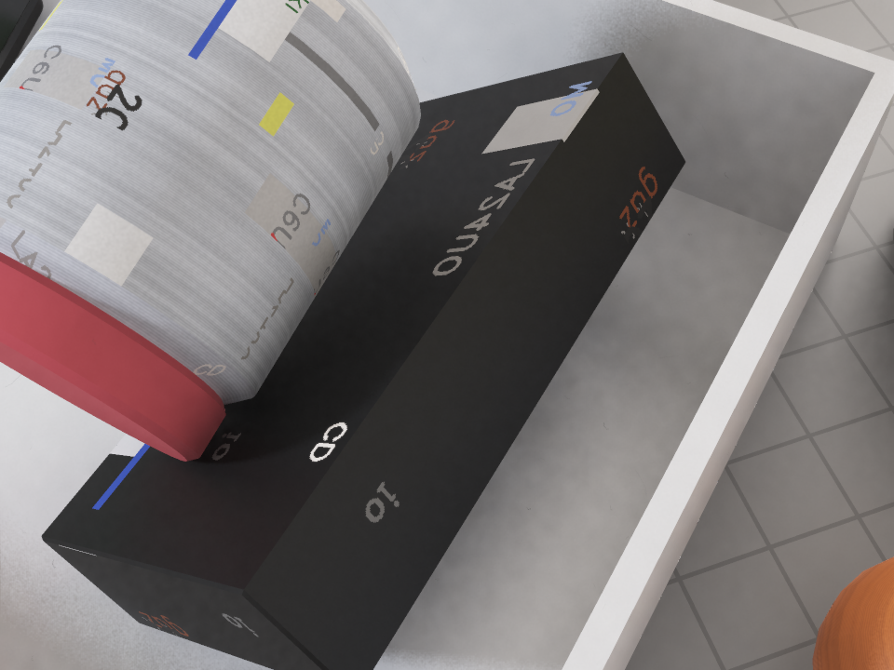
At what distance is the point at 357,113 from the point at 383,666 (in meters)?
0.140

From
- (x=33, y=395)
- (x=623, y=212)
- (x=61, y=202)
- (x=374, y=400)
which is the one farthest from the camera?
(x=33, y=395)

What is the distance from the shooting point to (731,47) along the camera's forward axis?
0.326 m

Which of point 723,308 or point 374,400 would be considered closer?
point 374,400

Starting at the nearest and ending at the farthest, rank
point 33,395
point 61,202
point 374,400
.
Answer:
point 61,202
point 374,400
point 33,395

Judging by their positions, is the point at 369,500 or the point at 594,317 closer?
the point at 369,500

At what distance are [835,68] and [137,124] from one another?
19.1 centimetres

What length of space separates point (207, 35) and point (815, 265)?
17.3 centimetres

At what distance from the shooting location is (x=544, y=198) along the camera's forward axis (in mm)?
276

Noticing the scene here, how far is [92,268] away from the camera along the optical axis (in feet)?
0.711

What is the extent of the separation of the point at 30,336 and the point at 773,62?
0.215m

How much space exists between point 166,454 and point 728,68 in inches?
7.51

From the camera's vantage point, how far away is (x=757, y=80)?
1.082 feet

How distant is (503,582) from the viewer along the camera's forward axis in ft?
1.000

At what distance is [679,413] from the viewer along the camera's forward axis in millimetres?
333

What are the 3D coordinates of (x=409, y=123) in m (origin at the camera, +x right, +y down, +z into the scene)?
(-0.009, -0.049, 0.266)

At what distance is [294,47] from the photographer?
0.770 feet

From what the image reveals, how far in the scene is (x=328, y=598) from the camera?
230 millimetres

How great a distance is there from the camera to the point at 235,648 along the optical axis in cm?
25.9

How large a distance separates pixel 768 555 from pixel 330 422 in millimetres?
136

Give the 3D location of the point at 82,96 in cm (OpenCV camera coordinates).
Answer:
(-7.1, -4.7, 22.5)

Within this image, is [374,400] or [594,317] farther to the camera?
[594,317]

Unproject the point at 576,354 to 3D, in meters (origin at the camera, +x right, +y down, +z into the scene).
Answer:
(0.039, 0.006, 0.345)
